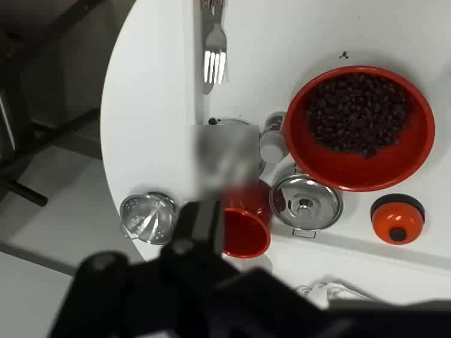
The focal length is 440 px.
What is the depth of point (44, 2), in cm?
148.3
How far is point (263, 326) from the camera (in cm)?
8.2
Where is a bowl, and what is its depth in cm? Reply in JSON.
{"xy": [350, 172], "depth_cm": 55.9}
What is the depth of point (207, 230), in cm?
12.4
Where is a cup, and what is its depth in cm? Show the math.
Location: (247, 199)
Endpoints: (247, 184), (247, 257)
Apparent span = 257 - 184 = 73 px
True span ≈ 10.6 cm
Distance from the camera = focal length × true span / apparent span = 440 × 10.6 / 73 = 63.9 cm
